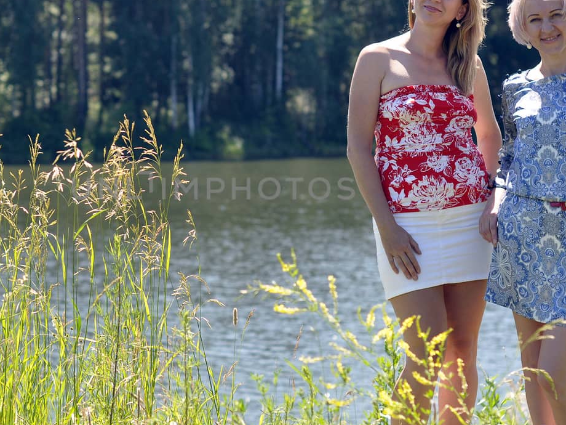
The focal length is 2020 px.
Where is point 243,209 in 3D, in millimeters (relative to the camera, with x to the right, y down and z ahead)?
(-801, -56, 40844)

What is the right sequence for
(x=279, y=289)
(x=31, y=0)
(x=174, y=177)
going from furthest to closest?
(x=31, y=0)
(x=174, y=177)
(x=279, y=289)

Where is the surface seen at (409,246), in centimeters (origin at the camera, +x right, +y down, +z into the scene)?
(38, 10, 603)

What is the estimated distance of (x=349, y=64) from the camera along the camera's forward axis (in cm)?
7107

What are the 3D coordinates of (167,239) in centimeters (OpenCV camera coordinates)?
(-42, 10, 728)

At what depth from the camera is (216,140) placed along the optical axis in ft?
215

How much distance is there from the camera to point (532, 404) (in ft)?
19.8

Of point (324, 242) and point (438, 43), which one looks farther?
point (324, 242)

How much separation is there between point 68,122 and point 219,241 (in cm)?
3444

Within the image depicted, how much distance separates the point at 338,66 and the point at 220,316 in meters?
49.5

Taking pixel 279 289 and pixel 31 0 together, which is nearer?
pixel 279 289

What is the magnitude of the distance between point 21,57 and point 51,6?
8093 millimetres

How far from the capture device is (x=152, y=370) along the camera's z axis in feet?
19.7

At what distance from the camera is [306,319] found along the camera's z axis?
20.9 metres

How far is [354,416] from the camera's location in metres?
11.1

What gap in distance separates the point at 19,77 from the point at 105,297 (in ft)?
191

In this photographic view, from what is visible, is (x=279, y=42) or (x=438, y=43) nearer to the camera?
(x=438, y=43)

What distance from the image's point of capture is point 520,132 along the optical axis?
619 cm

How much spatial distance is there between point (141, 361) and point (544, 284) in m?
1.20

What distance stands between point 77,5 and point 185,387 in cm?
6505

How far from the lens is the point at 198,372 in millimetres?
6443

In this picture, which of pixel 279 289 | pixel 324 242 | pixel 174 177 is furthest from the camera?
pixel 324 242

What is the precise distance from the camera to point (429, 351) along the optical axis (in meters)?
4.30
